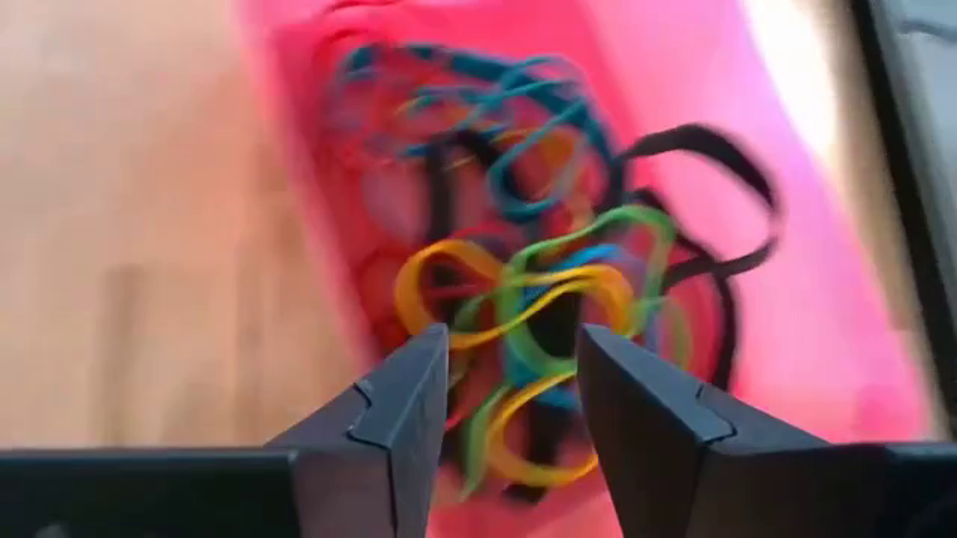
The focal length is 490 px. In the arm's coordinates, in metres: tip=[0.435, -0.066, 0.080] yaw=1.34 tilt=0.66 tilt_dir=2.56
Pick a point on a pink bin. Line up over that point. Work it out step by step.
Pink bin: pixel (666, 57)
Going straight down, the gripper lands at: (459, 365)
Gap right in the picture: about 0.119 m
Gap up in the picture: about 0.170 m
Picture right, in the arm's axes = (cos(yaw), sin(yaw)) = (cos(1.34), sin(1.34)) = (0.229, 0.973)
Picture up, in the arm's axes = (-sin(yaw), cos(yaw)) = (-0.973, 0.229)
Move = gap right * picture right + gap up * picture up = 0.119 * (0.229, 0.973) + 0.170 * (-0.973, 0.229) = (-0.138, 0.155) m
Target = tip + move = (0.435, -0.066) + (-0.138, 0.155) = (0.297, 0.089) m
Distance to move = sqrt((-0.138)^2 + 0.155^2) = 0.208 m
Already lined up (within 0.02 m)? 0.208 >= 0.02, so no
